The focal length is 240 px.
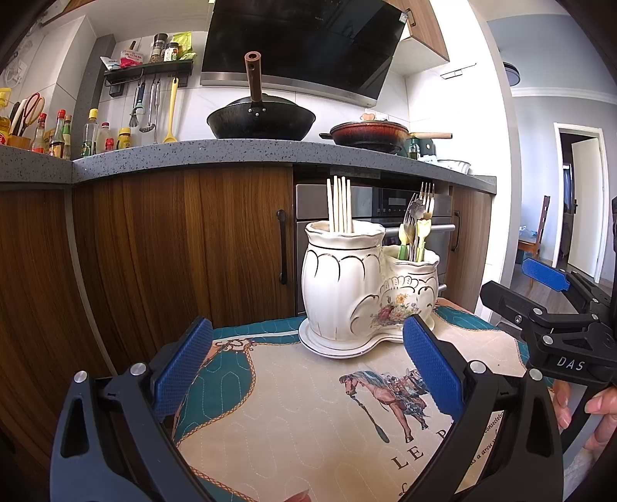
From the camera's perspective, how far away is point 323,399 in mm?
201

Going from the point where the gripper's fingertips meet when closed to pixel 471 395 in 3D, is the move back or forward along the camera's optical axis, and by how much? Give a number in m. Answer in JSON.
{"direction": "back", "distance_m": 0.082}

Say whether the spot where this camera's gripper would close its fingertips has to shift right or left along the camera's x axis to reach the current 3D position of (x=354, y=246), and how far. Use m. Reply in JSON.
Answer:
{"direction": "right", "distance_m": 0.046}

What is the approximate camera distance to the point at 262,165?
0.43m

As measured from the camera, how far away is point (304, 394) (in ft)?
0.68

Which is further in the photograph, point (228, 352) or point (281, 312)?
point (281, 312)

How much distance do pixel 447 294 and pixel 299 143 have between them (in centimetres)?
81.5

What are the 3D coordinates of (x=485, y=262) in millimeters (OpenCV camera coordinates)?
(928, 47, 970)

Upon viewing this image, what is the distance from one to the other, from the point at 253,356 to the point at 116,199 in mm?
368

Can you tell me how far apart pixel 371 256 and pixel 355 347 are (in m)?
0.11

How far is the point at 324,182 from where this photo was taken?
0.52 metres

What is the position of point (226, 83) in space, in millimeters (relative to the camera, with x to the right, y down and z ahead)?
(-345, -736, 796)

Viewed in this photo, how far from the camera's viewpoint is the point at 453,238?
0.76 m

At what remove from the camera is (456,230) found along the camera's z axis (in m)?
0.76

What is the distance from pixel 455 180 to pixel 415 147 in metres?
0.46

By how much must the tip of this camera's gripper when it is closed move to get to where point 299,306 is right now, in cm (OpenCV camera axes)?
(-1.4, 8.6, 40.9)

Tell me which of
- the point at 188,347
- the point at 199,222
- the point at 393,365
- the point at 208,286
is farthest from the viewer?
the point at 208,286

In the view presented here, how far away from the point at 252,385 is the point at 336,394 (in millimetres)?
86

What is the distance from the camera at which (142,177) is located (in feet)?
1.12

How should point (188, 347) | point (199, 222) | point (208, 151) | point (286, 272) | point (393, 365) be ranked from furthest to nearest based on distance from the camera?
point (286, 272) > point (199, 222) > point (208, 151) > point (393, 365) > point (188, 347)

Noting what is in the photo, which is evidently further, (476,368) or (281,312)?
(281,312)

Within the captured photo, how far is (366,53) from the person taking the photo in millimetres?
830

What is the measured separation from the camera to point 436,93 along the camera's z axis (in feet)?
3.33

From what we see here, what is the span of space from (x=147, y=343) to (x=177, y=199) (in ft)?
1.03

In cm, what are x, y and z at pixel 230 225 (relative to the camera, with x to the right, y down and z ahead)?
(-14.4, -5.3, 43.5)

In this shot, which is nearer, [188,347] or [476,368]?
[476,368]

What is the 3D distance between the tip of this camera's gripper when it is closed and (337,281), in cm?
9.7
